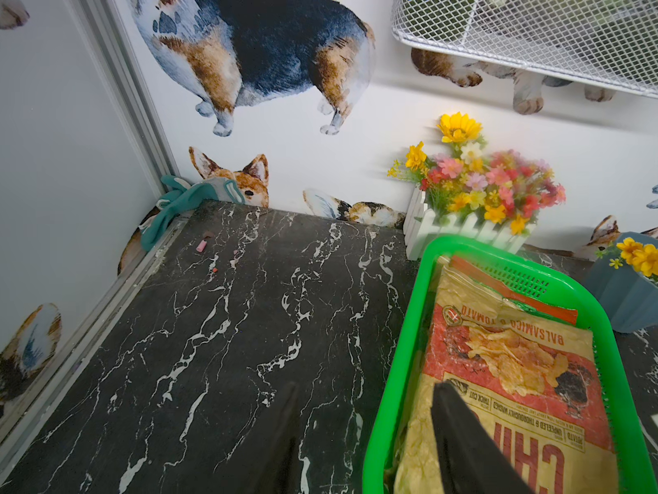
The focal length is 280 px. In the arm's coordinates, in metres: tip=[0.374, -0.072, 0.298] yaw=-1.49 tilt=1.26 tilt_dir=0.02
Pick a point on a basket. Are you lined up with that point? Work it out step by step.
Basket: pixel (533, 280)
Going straight down, the gripper lands at: (326, 491)
Offset right in the image: about 0.296 m
Offset up in the image: about 0.233 m
Image right, in the arm's axes = (cos(yaw), sin(yaw)) = (cos(-1.49), sin(-1.49)) = (0.081, -0.997)
Image up, in the arm's axes = (-sin(yaw), cos(yaw)) = (0.997, 0.081)
Move = offset right * image right + offset up * image up = 0.296 * (0.081, -0.997) + 0.233 * (0.997, 0.081) = (0.256, -0.276) m
Goal = tip + move = (0.374, -0.072) + (0.256, -0.276) = (0.630, -0.348) m
Length of the move = sqrt(0.256^2 + (-0.276)^2) = 0.376 m
Lined up (within 0.02 m)? 0.376 >= 0.02, so no
